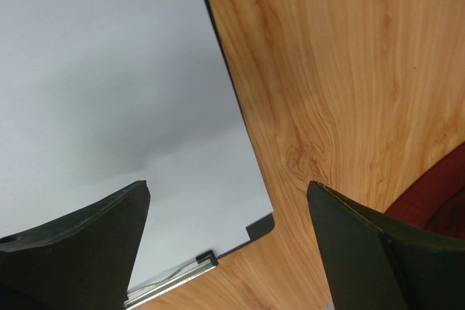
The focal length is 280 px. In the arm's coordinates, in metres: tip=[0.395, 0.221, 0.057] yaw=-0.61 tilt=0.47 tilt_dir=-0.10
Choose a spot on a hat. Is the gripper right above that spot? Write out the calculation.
Hat: pixel (461, 194)
Going straight down, the gripper lands at: (204, 148)
Error right in the image ≈ 0.291 m
Error up in the image ≈ -0.131 m
Image right, in the arm's axes = (cos(yaw), sin(yaw)) = (cos(-0.61), sin(-0.61)) = (0.820, -0.573)
Image up, in the arm's axes = (-sin(yaw), cos(yaw)) = (0.573, 0.820)
Move = error right * image right + error up * image up = 0.291 * (0.820, -0.573) + (-0.131) * (0.573, 0.820) = (0.164, -0.274) m
New position = tip + move = (0.395, 0.221) + (0.164, -0.274) = (0.559, -0.053) m
Length of the move = sqrt(0.164^2 + (-0.274)^2) = 0.319 m
Lined up (within 0.02 m)? 0.319 >= 0.02, so no
